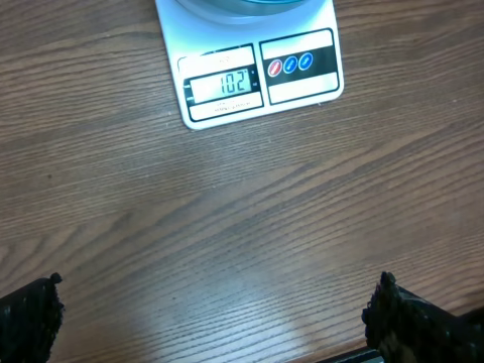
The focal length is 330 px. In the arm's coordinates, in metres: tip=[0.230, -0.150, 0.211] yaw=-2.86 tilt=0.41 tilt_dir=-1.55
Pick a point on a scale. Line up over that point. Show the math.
Scale: pixel (256, 67)
Where the gripper would land: (194, 203)
Gap right in the picture ≈ 0.054 m
Gap up in the picture ≈ 0.125 m
Picture right, in the arm's axes = (cos(yaw), sin(yaw)) = (cos(-2.86), sin(-2.86)) = (-0.961, -0.278)
Picture up, in the arm's axes = (-sin(yaw), cos(yaw)) = (0.278, -0.961)
Move = gap right × picture right + gap up × picture up = 0.054 × (-0.961, -0.278) + 0.125 × (0.278, -0.961) = (-0.017, -0.135) m
New position = tip + move = (0.230, -0.150) + (-0.017, -0.135) = (0.213, -0.285) m
Distance to move = √((-0.017)² + (-0.135)²) = 0.136 m
Lined up already (within 0.02 m)? 0.136 ≥ 0.02, so no
